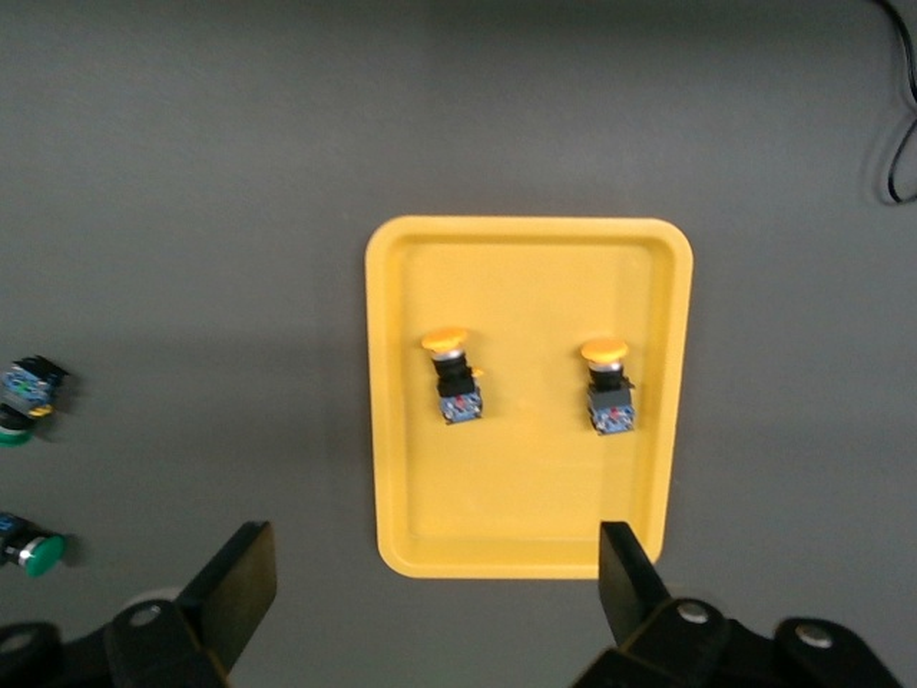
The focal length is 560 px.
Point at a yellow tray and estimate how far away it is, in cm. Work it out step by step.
Location: (497, 495)
Edges: (526, 576), (529, 218)
Apparent size = √((529 − 526)² + (576 − 218)²) = 358 px
True size ≈ 33.2 cm
Distance from the camera = focal length × true size / apparent size = 560 × 33.2 / 358 = 51.9 cm
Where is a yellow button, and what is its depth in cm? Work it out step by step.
Location: (603, 351)
Edges: (581, 351), (628, 351)
Apparent size = 628 − 581 = 47 px
True size ≈ 4.0 cm
Distance from the camera = focal length × true size / apparent size = 560 × 4.0 / 47 = 47.7 cm
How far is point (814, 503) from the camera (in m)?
0.538
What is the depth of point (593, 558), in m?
0.535
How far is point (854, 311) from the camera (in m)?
0.490
